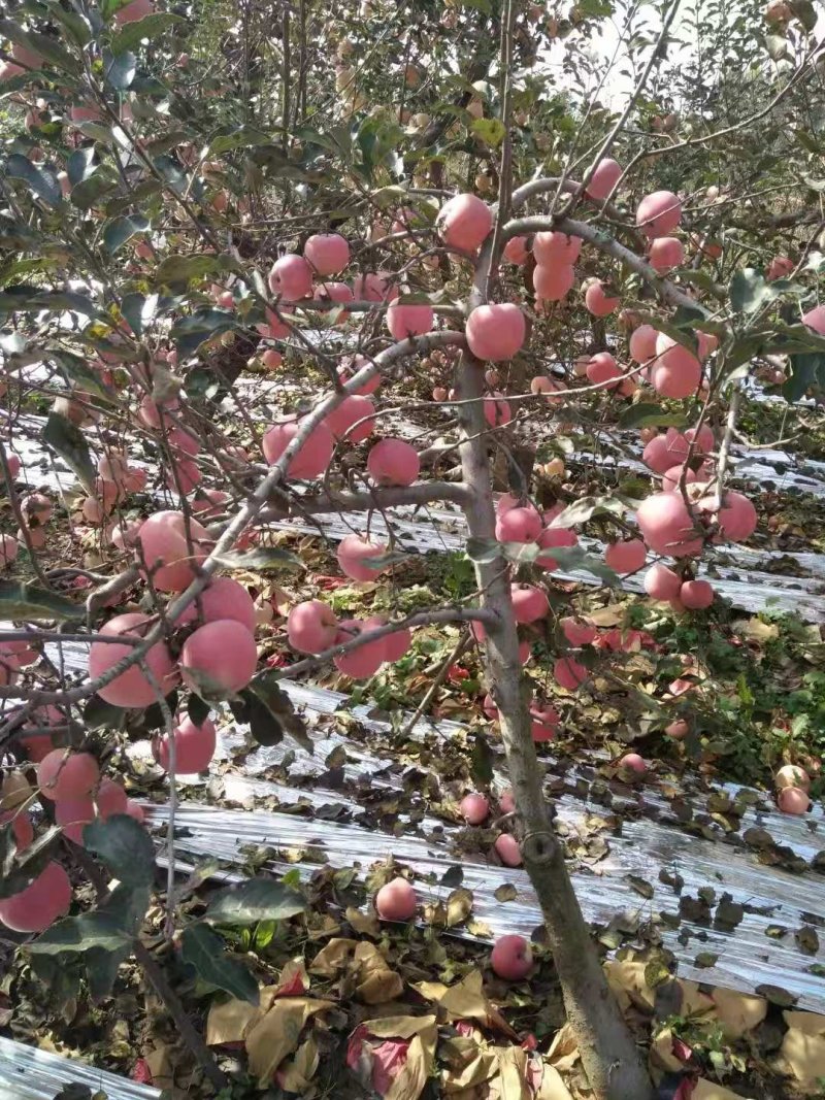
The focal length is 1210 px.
### How far off is the tree branch at x=390, y=629 from the ripe red apple at x=133, y=675? Report lengths in cm. Round it. Tell me briefly.
~35cm

### Would the ripe red apple at x=133, y=675 go between two walls 11cm apart? Answer yes or no.
Yes.

### Does a 8cm opening suffice to grasp the cluster of apples at x=201, y=647 across its width? Answer yes or no.
No.

### What's your best estimate of how long the cluster of apples at x=201, y=647 is? Report lengths in cm. Round it. Tell me briefly.
Around 24cm, longest side.

### Quick one: depth of the ripe red apple at x=133, y=675? Report lengths in cm. Round it. Tell me briefly.
It's about 112cm away.

